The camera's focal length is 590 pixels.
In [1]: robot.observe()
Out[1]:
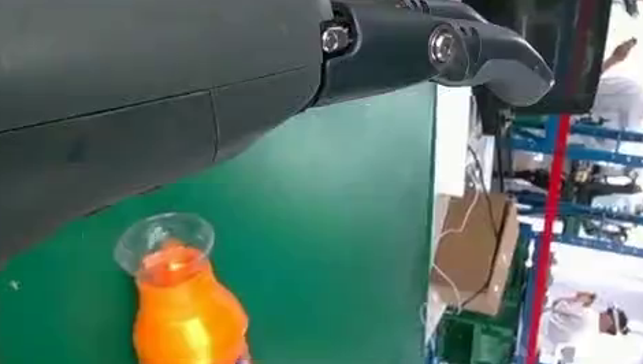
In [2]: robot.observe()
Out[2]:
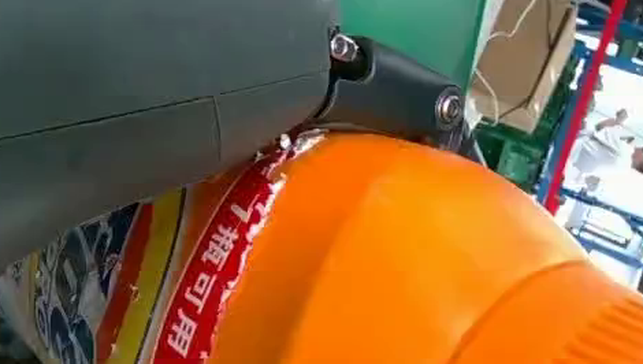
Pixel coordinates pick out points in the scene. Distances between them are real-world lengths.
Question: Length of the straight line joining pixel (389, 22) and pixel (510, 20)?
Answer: ~435 millimetres

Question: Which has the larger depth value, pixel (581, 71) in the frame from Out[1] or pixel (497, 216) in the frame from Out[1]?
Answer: Pixel (581, 71) in the frame from Out[1]

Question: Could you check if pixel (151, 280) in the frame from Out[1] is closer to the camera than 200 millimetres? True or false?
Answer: False

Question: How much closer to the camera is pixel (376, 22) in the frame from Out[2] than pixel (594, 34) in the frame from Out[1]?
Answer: 1015 millimetres

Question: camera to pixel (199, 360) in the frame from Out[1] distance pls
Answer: ~402 millimetres

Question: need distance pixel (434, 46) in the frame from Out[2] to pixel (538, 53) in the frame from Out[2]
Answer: ~304 millimetres

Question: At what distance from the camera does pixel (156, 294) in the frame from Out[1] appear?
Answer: ~397 millimetres

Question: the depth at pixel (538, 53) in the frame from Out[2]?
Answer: ~1073 millimetres

